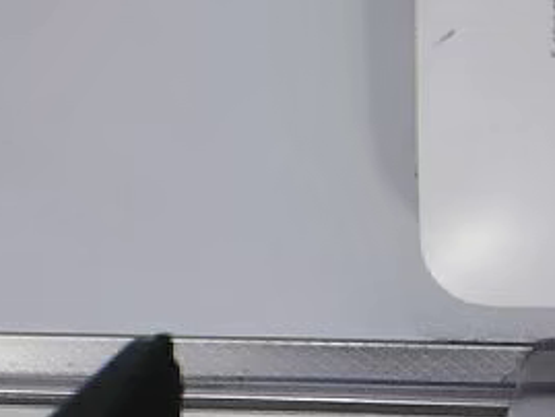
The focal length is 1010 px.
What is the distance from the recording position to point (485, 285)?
8.43 inches

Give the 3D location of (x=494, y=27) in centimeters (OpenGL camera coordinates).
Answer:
(4.4, 3.7, -20.4)

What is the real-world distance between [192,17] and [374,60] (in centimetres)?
4.6

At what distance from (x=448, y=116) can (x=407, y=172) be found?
0.128ft

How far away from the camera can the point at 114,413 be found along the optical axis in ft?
0.327

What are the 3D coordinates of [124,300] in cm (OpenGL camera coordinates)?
(-3.8, -2.3, -26.5)

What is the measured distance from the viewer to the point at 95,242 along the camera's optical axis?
0.265 metres

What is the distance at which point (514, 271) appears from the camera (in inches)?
8.34

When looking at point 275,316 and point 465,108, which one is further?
point 275,316

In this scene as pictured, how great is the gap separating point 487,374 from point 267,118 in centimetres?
8.3

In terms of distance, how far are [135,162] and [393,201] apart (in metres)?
0.066

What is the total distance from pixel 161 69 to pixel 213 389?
0.267 feet

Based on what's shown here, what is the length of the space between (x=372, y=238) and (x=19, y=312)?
0.305 ft

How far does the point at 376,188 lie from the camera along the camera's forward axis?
24.8 cm

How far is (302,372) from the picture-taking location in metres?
0.252

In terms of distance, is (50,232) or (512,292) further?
(50,232)

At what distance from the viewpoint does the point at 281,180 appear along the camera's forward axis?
0.829 feet

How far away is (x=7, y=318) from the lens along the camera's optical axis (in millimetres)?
272

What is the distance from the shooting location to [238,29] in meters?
0.251

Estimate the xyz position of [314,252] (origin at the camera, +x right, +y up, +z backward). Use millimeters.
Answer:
(9, -11, -253)
